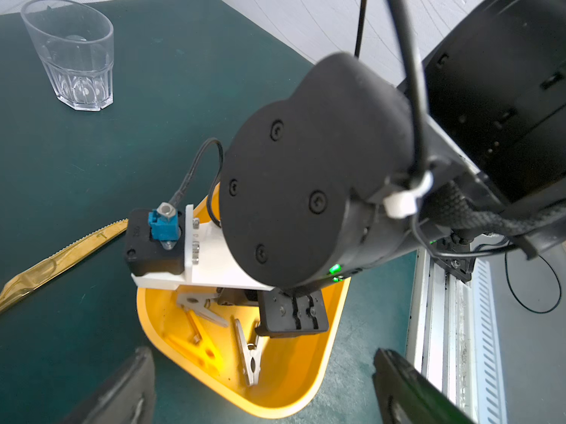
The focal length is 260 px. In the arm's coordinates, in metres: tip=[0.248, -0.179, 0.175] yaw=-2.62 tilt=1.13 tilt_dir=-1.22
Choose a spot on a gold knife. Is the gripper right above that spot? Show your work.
Gold knife: pixel (25, 282)
Where the gripper would land: (219, 389)
Gap right in the image ≈ -0.162 m
Gap up in the image ≈ 0.072 m
Image right, in the arm's axes = (cos(yaw), sin(yaw)) = (cos(-2.62), sin(-2.62)) = (-0.867, -0.498)
Image up, in the arm's axes = (-sin(yaw), cos(yaw)) = (0.498, -0.867)
Move = gap right · image right + gap up · image up = -0.162 · (-0.867, -0.498) + 0.072 · (0.498, -0.867) = (0.176, 0.018) m
Target = tip + move = (0.248, -0.179) + (0.176, 0.018) = (0.424, -0.161) m
Distance to move = √(0.176² + 0.018²) = 0.177 m
Lined up (within 0.02 m)? 0.177 ≥ 0.02, so no
